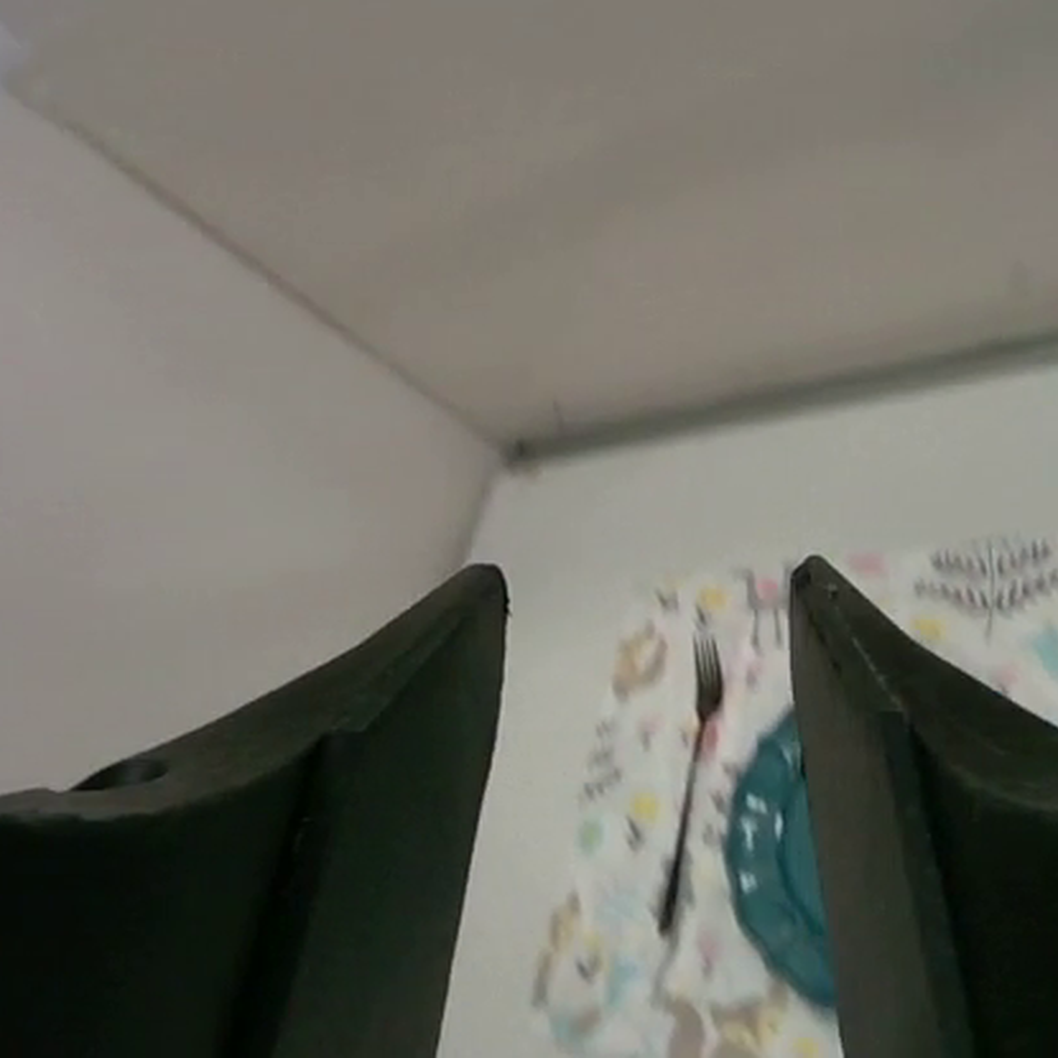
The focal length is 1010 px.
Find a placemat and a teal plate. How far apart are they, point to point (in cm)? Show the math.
Placemat: pixel (1018, 610), depth ≈ 64.8 cm
Teal plate: pixel (773, 891), depth ≈ 63.1 cm
Difference across the image ≈ 23.6 cm
Depth difference = 64.8 - 63.1 = 1.7 cm
Total distance = sqrt(difference across the image^2 + depth difference^2) = sqrt(23.6^2 + 1.7^2) = 23.7 cm
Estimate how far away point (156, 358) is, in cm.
86.2
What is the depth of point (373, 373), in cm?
102.7
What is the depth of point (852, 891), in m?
0.096
